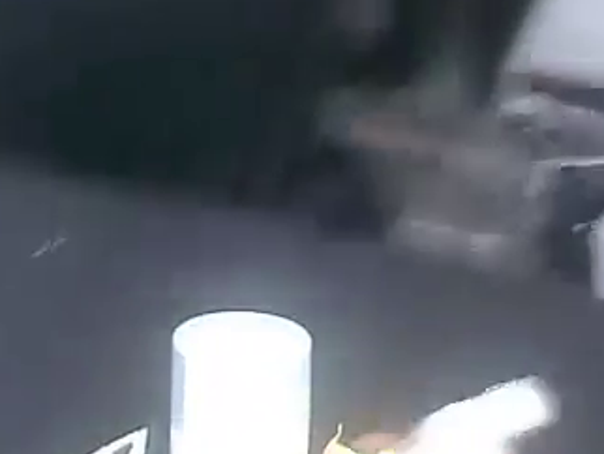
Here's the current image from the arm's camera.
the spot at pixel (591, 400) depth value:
50.2cm
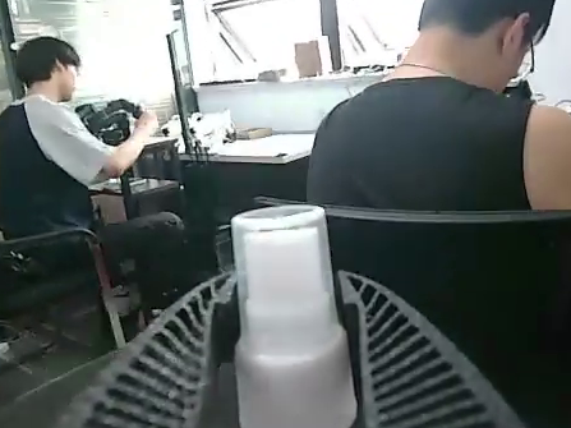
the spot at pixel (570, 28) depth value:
173.6cm
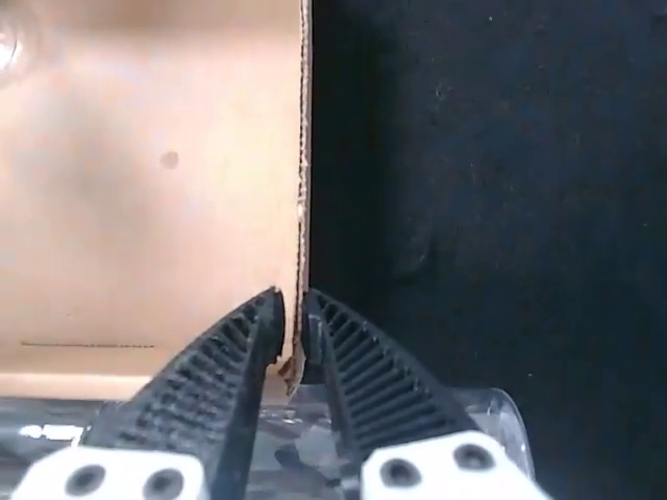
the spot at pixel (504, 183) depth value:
16.3cm
